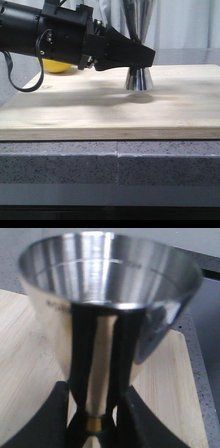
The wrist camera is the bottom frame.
- Depth of the wide empty cup near (110, 271) from the viewer? (Unit: centimeters) Return JSON.
- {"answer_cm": 12.4}
- I'm trying to tell which is farther from the camera, the surface at (102, 289) or the surface at (104, 372). Return JSON.
- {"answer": "surface at (102, 289)"}
- I'd like the distance from the camera to the surface at (134, 239). (Unit: centimeters) Return JSON.
- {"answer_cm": 11.7}
